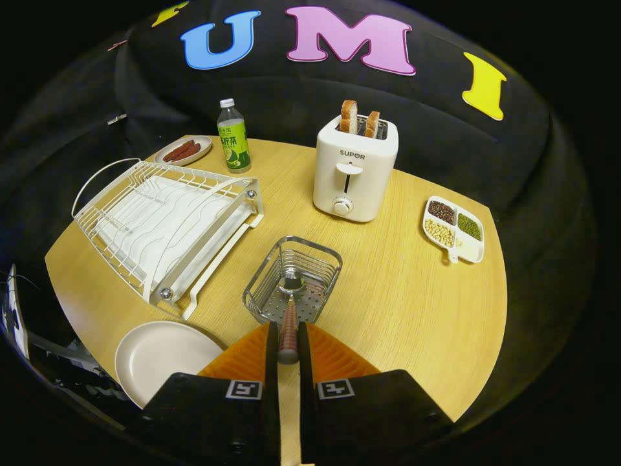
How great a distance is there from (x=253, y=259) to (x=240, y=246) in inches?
1.36

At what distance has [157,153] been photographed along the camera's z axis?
0.571 meters

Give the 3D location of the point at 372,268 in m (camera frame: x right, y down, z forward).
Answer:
(0.093, 0.058, 0.299)

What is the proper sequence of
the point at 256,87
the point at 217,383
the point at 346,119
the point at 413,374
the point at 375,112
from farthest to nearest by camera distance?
1. the point at 256,87
2. the point at 375,112
3. the point at 346,119
4. the point at 413,374
5. the point at 217,383

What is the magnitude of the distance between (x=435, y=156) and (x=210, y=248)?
660mm

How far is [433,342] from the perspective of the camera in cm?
21.5

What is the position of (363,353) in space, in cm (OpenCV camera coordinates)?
(6.9, 16.5, 21.1)

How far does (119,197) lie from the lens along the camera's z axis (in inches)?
15.54

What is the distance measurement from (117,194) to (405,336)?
2.459 feet

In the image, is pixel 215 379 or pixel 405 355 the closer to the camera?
pixel 215 379

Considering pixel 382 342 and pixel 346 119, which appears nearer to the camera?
pixel 382 342

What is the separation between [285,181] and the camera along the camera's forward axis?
44.4cm

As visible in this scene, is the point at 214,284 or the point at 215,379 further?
the point at 214,284

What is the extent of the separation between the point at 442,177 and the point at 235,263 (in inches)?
26.18

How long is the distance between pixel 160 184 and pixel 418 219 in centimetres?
59.8

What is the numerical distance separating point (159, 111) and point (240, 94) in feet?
1.600

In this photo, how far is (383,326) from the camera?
236 mm

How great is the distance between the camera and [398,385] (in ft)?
0.187

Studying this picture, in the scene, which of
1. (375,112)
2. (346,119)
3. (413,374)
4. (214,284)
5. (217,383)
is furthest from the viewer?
(375,112)

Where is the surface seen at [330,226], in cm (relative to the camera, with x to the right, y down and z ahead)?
(3.4, -1.3, 35.7)

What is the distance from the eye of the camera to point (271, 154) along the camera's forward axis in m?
0.536

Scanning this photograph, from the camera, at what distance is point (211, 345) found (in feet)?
0.646

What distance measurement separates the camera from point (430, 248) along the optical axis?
32.7 centimetres
